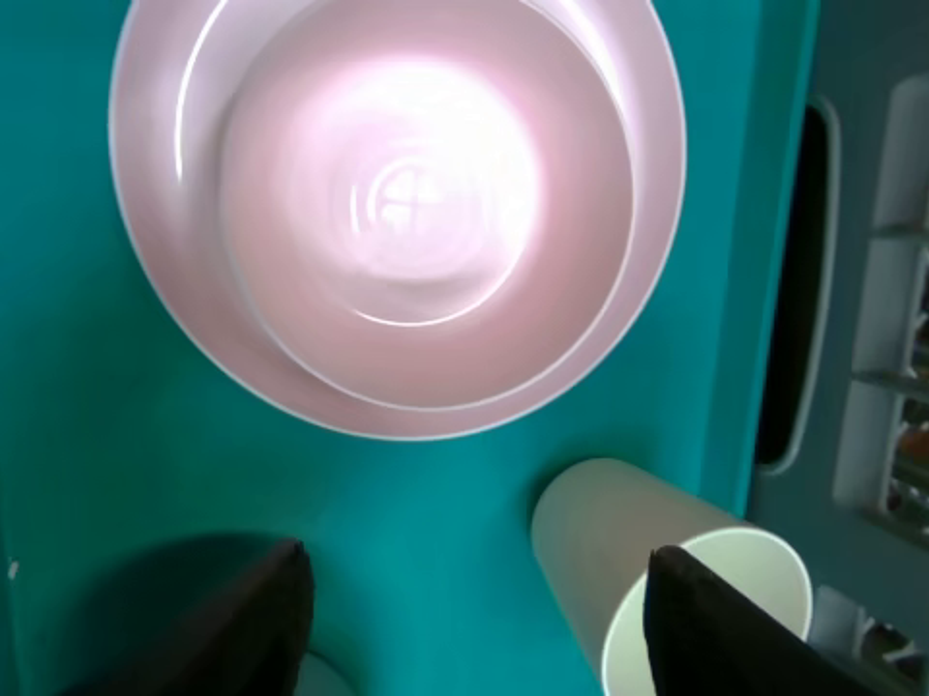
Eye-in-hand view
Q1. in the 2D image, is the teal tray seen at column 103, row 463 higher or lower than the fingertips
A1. Higher

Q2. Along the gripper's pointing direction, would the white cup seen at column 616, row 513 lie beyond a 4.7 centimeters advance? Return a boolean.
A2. True

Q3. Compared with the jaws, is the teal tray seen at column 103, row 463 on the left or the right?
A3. Left

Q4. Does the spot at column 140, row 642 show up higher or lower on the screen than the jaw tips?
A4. Lower

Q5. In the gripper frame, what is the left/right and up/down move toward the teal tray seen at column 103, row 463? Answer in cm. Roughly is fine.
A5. 13 centimeters left, 6 centimeters down

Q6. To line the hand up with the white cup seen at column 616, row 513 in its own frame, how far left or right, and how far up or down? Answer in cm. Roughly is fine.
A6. 5 centimeters right, 7 centimeters down

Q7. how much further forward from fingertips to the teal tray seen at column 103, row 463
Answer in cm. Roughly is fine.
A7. ~10 centimeters

